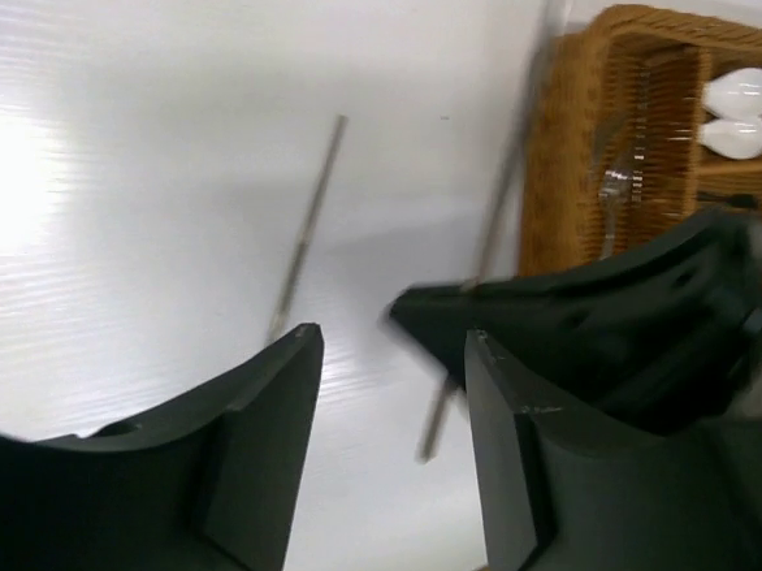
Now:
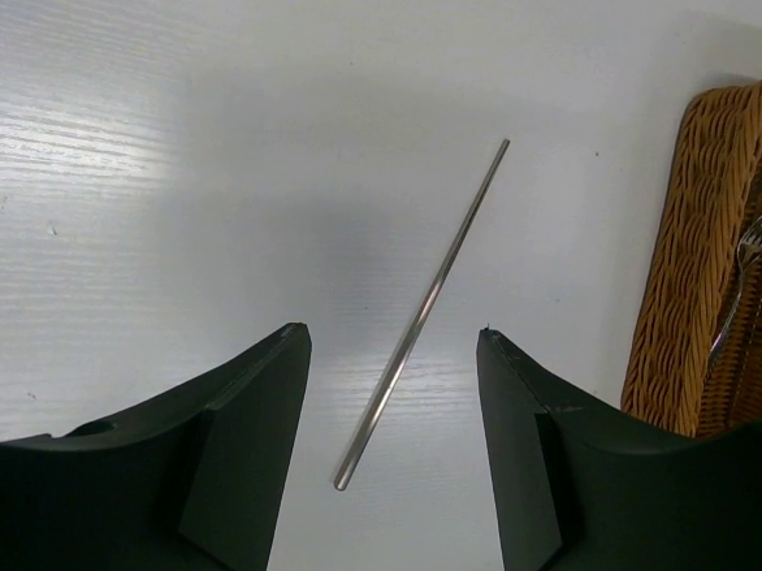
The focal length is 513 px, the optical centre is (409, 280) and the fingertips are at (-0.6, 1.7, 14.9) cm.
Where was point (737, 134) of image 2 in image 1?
[572, 84]
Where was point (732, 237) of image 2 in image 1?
[585, 185]
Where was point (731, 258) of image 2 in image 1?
[589, 206]
